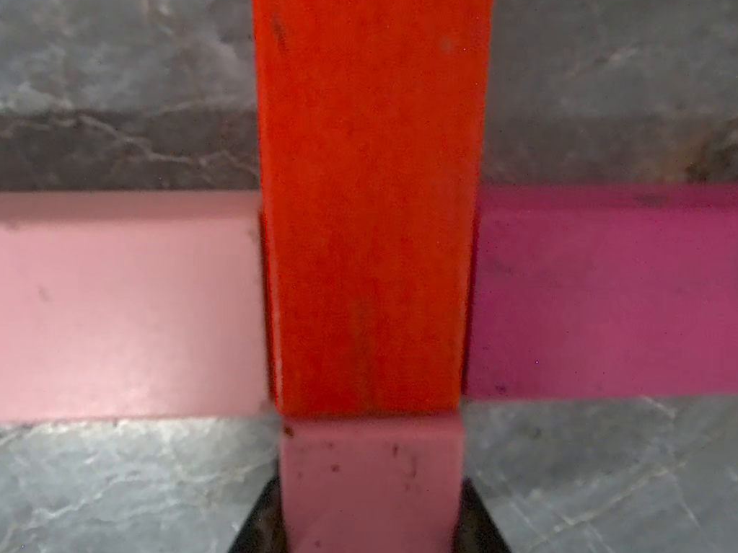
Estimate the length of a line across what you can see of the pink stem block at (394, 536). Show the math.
Physical size ≈ 2.7 cm
Endpoints: (287, 536), (453, 536)
Size in pixels = 453 - 287 = 166 px
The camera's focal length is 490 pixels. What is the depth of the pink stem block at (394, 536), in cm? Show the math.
Distance = focal length * physical size / size in pixels = 490 * 2.7 / 166 = 8.0 cm
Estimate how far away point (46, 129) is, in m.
0.073
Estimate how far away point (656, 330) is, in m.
0.072
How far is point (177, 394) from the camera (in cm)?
7.0
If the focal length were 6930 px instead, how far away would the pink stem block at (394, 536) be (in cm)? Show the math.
Distance = focal length * physical size / size in pixels = 6930 * 2.7 / 166 = 112.7 cm
